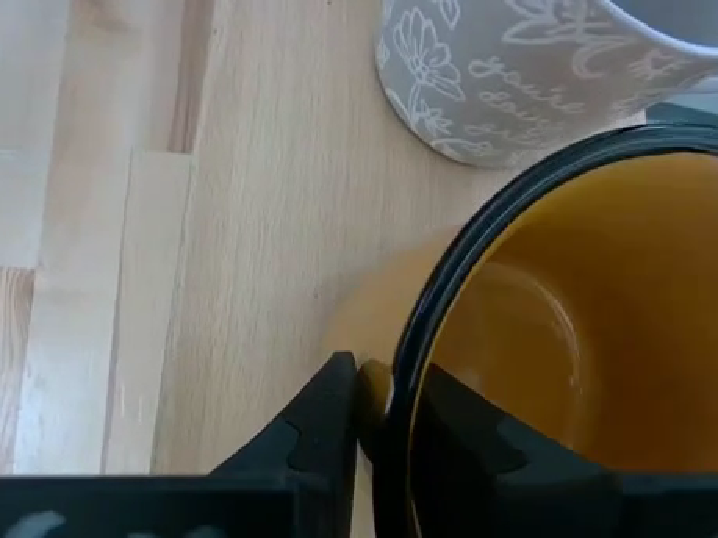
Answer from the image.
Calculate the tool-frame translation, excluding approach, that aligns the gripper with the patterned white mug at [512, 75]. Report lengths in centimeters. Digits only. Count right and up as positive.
[+3.9, +6.2]
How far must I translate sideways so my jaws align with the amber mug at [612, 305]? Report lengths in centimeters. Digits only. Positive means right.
+7.6
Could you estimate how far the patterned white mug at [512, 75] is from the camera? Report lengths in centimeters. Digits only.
13.5
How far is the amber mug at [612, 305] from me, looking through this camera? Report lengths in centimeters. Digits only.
15.2
